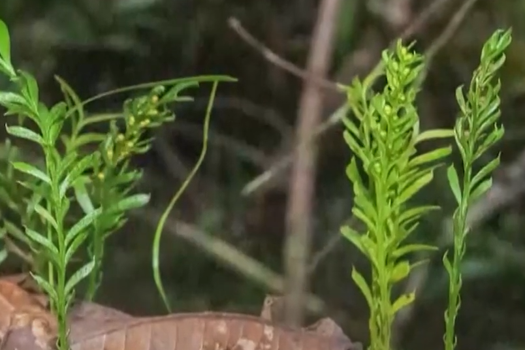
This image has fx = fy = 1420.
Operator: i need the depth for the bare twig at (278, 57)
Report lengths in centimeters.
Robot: 70.4 centimeters.
